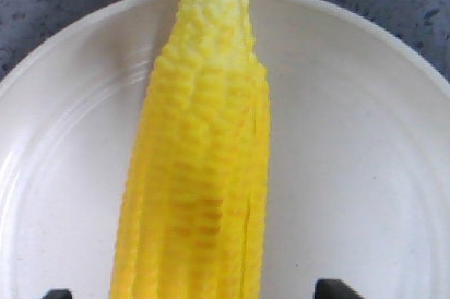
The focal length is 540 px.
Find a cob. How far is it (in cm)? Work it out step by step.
Position in the image: (189, 248)
Endpoints: (122, 204), (263, 219)
Span in the image = sqrt((263 - 122)^2 + (219 - 204)^2) = 142 px
Physical span ≈ 4.0 cm
Depth = focal length * physical span / span in the image = 540 * 4.0 / 142 = 15.2 cm
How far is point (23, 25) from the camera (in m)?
0.205
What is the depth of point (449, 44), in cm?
18.8
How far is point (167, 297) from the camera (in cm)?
14.2
